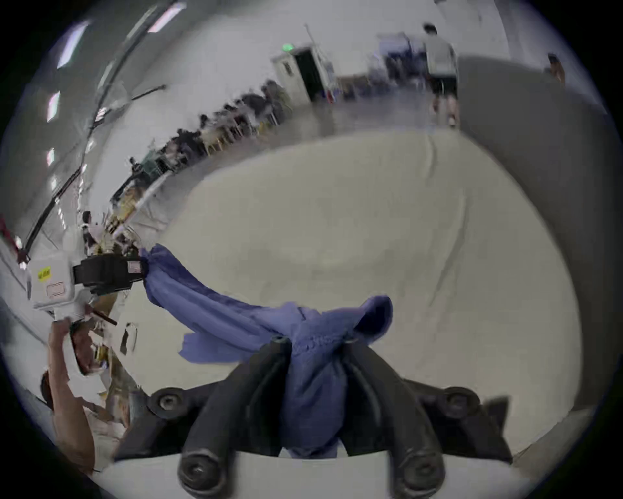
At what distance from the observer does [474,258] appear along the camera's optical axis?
0.353 m

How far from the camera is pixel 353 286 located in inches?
16.59

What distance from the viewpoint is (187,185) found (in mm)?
3347

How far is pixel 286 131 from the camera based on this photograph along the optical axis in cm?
352.7

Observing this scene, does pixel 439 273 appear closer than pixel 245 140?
Yes

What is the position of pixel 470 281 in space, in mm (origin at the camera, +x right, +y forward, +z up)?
(377, 329, -75)

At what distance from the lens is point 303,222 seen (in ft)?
1.979

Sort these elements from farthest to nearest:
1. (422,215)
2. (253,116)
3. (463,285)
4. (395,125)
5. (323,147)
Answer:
(253,116)
(395,125)
(323,147)
(422,215)
(463,285)

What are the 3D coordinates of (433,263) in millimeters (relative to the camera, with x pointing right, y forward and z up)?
(298, 389, -33)

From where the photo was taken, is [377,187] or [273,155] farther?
[273,155]

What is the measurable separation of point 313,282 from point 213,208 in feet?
2.477

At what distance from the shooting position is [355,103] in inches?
163.23

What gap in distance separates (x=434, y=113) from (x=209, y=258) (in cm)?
466.6

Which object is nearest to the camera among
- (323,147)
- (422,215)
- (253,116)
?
(422,215)

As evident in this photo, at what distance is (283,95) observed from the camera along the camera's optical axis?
154.25 inches

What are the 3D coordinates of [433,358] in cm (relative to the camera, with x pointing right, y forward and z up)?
(24.3, 27.1, -21.5)

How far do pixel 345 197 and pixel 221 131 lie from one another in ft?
17.874

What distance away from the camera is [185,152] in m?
4.328

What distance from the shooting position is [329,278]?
452 mm

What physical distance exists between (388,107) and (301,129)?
223.1 cm

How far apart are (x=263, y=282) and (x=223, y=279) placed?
0.160 m

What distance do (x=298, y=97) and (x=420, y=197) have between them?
6853 mm
